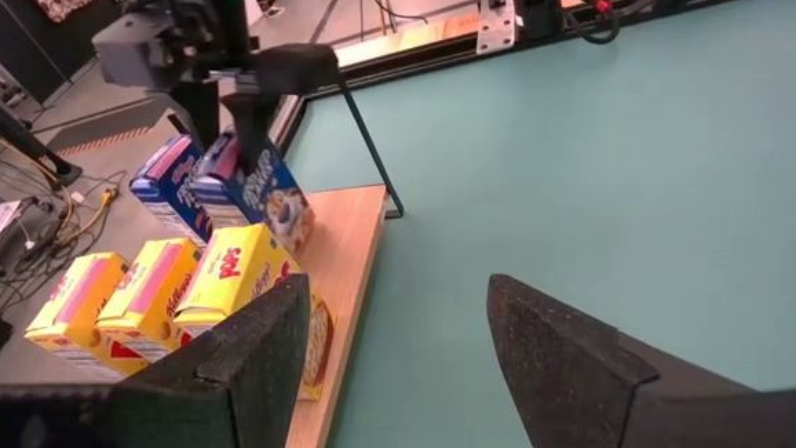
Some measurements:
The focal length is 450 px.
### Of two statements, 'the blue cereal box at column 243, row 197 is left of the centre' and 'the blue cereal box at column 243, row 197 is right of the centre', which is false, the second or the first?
the second

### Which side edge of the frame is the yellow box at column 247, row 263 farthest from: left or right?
right

